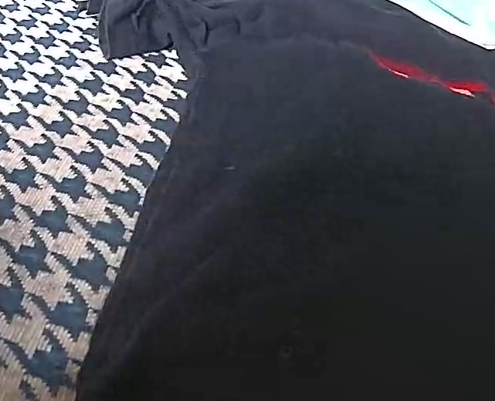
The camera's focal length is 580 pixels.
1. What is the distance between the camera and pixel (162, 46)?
about 0.349m
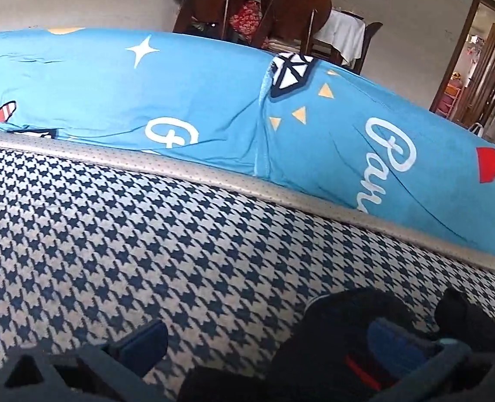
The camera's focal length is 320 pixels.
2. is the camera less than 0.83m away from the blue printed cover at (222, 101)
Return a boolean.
true
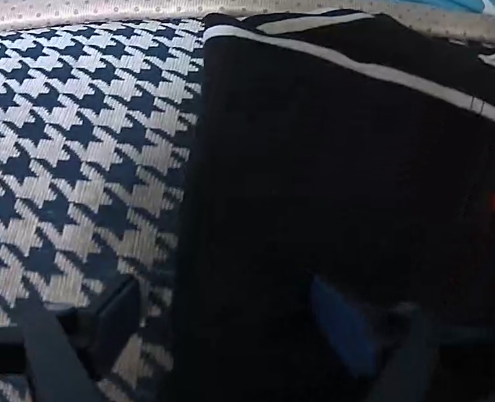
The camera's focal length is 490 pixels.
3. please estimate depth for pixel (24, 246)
about 0.177m
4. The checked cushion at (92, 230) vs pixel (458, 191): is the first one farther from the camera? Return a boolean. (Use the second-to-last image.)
false
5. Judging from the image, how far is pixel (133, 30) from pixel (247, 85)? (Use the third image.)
about 0.104m
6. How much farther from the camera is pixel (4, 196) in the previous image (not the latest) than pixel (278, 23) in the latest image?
0.069m
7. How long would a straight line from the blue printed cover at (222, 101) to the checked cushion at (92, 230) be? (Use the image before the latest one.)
about 0.229m
